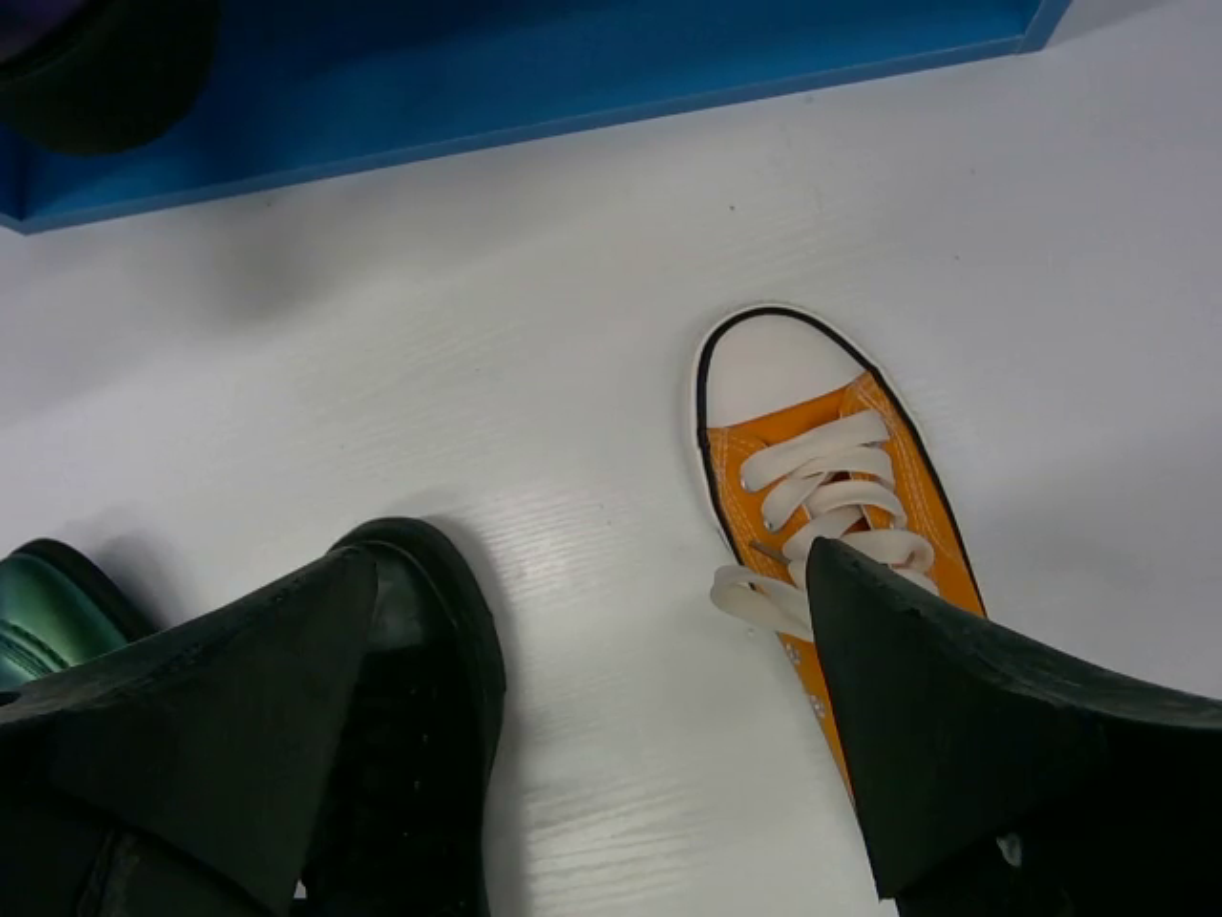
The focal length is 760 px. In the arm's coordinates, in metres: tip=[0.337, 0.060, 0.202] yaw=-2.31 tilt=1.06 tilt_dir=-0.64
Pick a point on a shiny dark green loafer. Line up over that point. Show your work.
Shiny dark green loafer: at (65, 616)
Spot straight below the gripper: (680, 581)
Gap right in the picture: about -0.257 m
Gap up in the picture: about -0.011 m
Picture right, in the arm's axes = (cos(yaw), sin(yaw)) = (cos(-2.31), sin(-2.31)) = (-0.674, -0.739)
Picture up, in the arm's axes = (-sin(yaw), cos(yaw)) = (0.739, -0.674)
Move = gap right * picture right + gap up * picture up = -0.257 * (-0.674, -0.739) + (-0.011) * (0.739, -0.674) = (0.165, 0.197) m
Target = tip + move = (0.337, 0.060) + (0.165, 0.197) = (0.502, 0.257) m
Distance to move = sqrt(0.165^2 + 0.197^2) = 0.257 m
Lined up before the move (within 0.02 m)? 0.257 >= 0.02, so no
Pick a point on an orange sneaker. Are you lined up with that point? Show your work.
Orange sneaker: at (812, 453)
Spot straight below the gripper: (680, 581)
Gap right in the picture: about 0.052 m
Gap up in the picture: about 0.041 m
Picture right, in the arm's axes = (cos(yaw), sin(yaw)) = (cos(-2.31), sin(-2.31)) = (-0.674, -0.739)
Picture up, in the arm's axes = (-sin(yaw), cos(yaw)) = (0.739, -0.674)
Move = gap right * picture right + gap up * picture up = 0.052 * (-0.674, -0.739) + 0.041 * (0.739, -0.674) = (-0.005, -0.066) m
Target = tip + move = (0.337, 0.060) + (-0.005, -0.066) = (0.332, -0.006) m
Distance to move = sqrt((-0.005)^2 + (-0.066)^2) = 0.066 m
Lined up (within 0.02 m)? 0.066 >= 0.02, so no
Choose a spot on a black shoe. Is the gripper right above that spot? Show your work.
Black shoe: at (401, 826)
Spot straight below the gripper: (680, 581)
Gap right in the picture: about -0.097 m
Gap up in the picture: about -0.087 m
Picture right, in the arm's axes = (cos(yaw), sin(yaw)) = (cos(-2.31), sin(-2.31)) = (-0.674, -0.739)
Picture up, in the arm's axes = (-sin(yaw), cos(yaw)) = (0.739, -0.674)
Move = gap right * picture right + gap up * picture up = -0.097 * (-0.674, -0.739) + (-0.087) * (0.739, -0.674) = (0.001, 0.130) m
Target = tip + move = (0.337, 0.060) + (0.001, 0.130) = (0.338, 0.190) m
Distance to move = sqrt(0.001^2 + 0.130^2) = 0.130 m
Lined up (within 0.02 m)? 0.130 >= 0.02, so no
